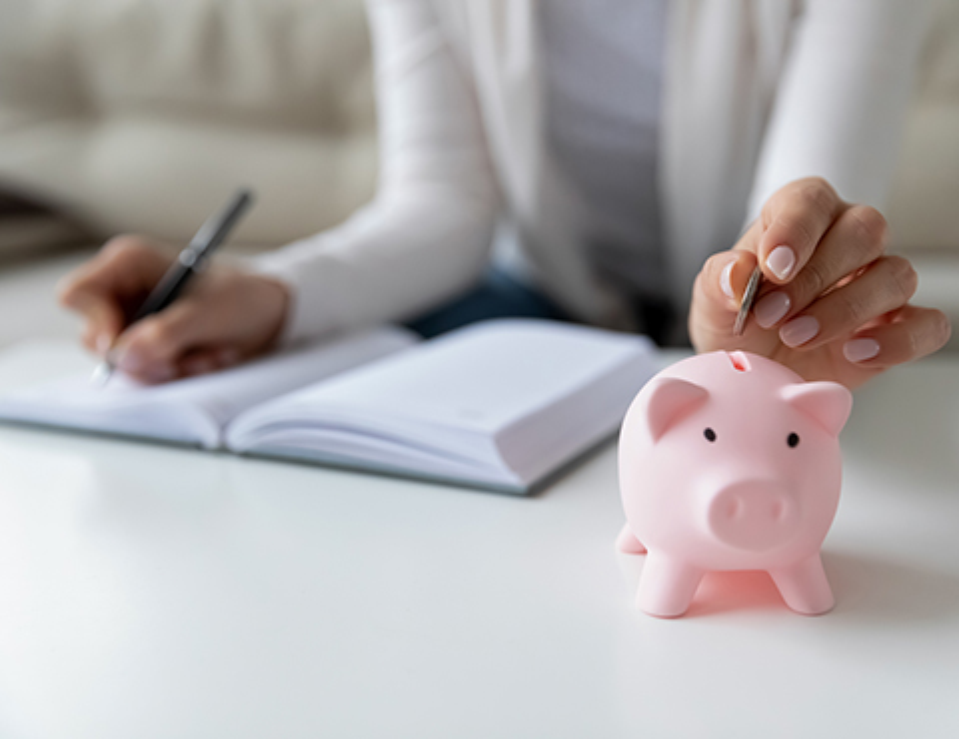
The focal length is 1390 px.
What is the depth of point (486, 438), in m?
0.533
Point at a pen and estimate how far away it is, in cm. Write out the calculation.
Position in the image: (184, 266)
Opposite edges: (92, 380), (248, 190)
Apparent size = √((248 - 92)² + (380 - 190)²) = 246 px
Actual size ≈ 12.3 cm
Depth = focal length · actual size / apparent size = 1390 · 12.3 / 246 = 69.5 cm
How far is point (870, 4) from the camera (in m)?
0.659
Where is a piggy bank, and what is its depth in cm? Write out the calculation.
Position in the image: (732, 478)
Opposite edges: (682, 614), (760, 358)
Apparent size = √((760 - 682)² + (614 - 358)²) = 268 px
Actual size ≈ 8.1 cm
Depth = focal length · actual size / apparent size = 1390 · 8.1 / 268 = 42.0 cm
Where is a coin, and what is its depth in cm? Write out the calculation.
Position in the image: (748, 300)
Opposite edges: (736, 334), (758, 268)
Apparent size = √((758 - 736)² + (334 - 268)²) = 70 px
Actual size ≈ 2.2 cm
Depth = focal length · actual size / apparent size = 1390 · 2.2 / 70 = 43.7 cm
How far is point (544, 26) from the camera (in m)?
0.841
